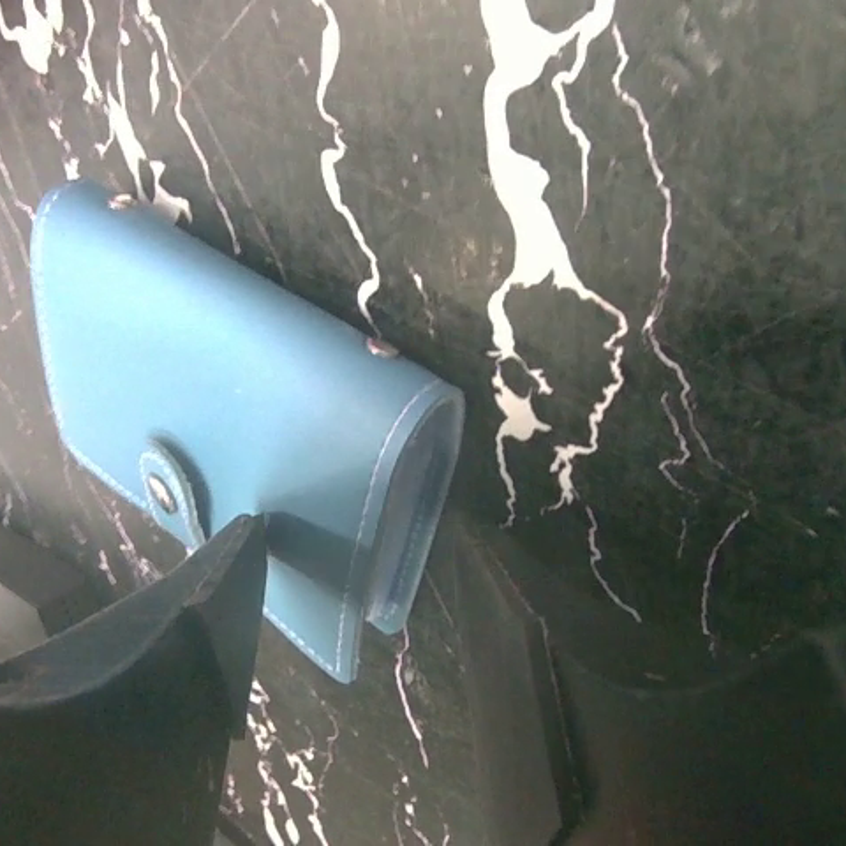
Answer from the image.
Input: left or right of the jaws: the blue case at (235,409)
a: right
b: left
Output: b
